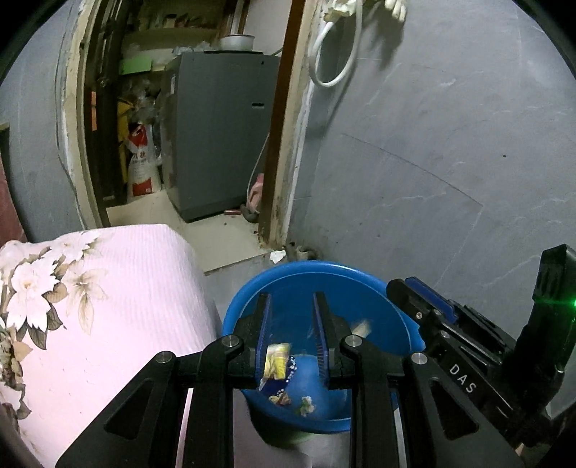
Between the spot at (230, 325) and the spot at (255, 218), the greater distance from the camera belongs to the spot at (255, 218).
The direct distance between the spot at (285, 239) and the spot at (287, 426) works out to 0.867 m.
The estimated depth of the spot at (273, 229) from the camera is 0.973 m.
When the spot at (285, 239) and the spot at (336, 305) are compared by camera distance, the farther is the spot at (285, 239).
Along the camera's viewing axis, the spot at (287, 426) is 0.164 m out.
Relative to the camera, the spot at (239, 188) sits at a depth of 1.146 m.
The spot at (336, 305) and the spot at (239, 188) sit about 0.931 m from each other.
